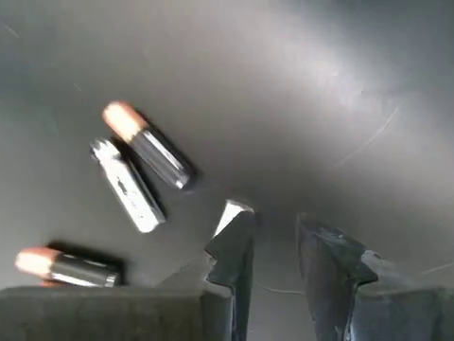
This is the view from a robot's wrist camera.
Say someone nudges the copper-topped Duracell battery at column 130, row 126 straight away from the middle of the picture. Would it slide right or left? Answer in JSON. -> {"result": "left"}
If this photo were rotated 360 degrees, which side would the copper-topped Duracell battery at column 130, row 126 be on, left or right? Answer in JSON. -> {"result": "left"}
